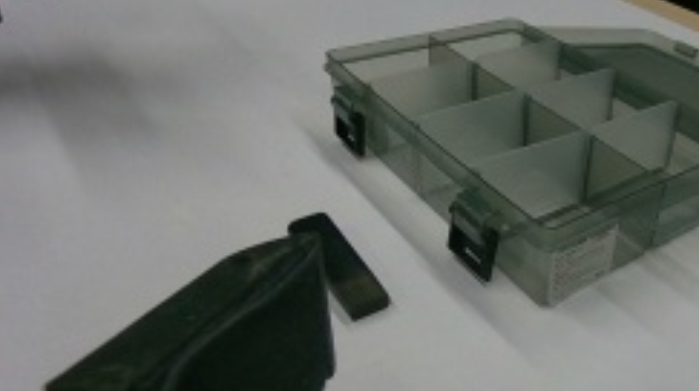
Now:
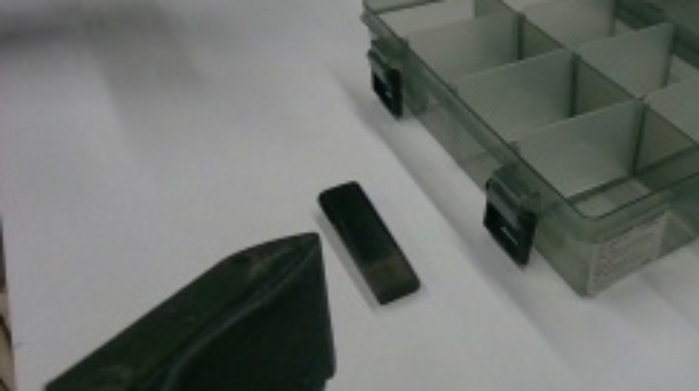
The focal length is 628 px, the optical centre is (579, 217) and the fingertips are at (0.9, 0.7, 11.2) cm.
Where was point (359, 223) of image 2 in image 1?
[330, 248]
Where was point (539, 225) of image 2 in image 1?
[500, 245]
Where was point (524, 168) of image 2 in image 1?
[486, 188]
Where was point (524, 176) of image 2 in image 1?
[487, 196]
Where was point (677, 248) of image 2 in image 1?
[627, 263]
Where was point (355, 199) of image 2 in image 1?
[324, 228]
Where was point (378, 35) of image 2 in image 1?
[341, 82]
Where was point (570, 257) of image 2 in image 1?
[530, 273]
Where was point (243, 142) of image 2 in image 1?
[205, 182]
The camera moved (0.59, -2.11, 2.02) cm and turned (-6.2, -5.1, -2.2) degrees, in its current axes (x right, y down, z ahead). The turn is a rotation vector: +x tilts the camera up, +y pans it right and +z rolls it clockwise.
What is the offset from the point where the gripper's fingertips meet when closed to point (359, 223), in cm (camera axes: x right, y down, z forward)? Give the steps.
Same point in image 1: (330, 248)
Lens distortion: small
Corrected for the turn = (330, 248) rotated by (6.2, 5.1, 2.2) degrees = (393, 172)
Shift in y = 172 - 223 = -51 px
Pixels from centre = 172 - 217 = -45 px
Depth = (focal length * move down - pixels from centre * move ahead) / shift = (628 * (-2.11) - (-45) * 2.02) / (-51) = (-1325.08 - (-90.9)) / (-51) = -1234.18 / (-51) = 24.2 cm
Right of the camera = (x - centre x) * depth / focal length = (359 - 579) * 24.2 / 628 = -8.5 cm
Down from the camera = (y - centre y) * depth / focal length = (223 - 217) * 24.2 / 628 = 0.2 cm
From the fingertips = (right, down, depth) - fingertips = (-8.5, 0.2, 24.2) - (0.9, 0.7, 11.2) = (-9.4, -0.5, 13.0) cm
Between the fingers? no
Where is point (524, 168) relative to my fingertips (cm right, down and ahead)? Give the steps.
Same point in image 1: (486, 188)
Lens distortion: small
Corrected for the turn = (486, 188) rotated by (6.2, 5.1, 2.2) degrees = (544, 117)
Shift in y = 117 - 168 = -51 px
Pixels from centre = 117 - 217 = -100 px
Depth = (focal length * move down - pixels from centre * move ahead) / shift = (628 * (-2.11) - (-100) * 2.02) / (-51) = (-1325.08 - (-202)) / (-51) = -1123.08 / (-51) = 22.0 cm
Right of the camera = (x - centre x) * depth / focal length = (524 - 579) * 22.0 / 628 = -1.9 cm
Down from the camera = (y - centre y) * depth / focal length = (168 - 217) * 22.0 / 628 = -1.7 cm
From the fingertips = (right, down, depth) - fingertips = (-1.9, -1.7, 22.0) - (0.9, 0.7, 11.2) = (-2.8, -2.4, 10.8) cm
Between the fingers? no
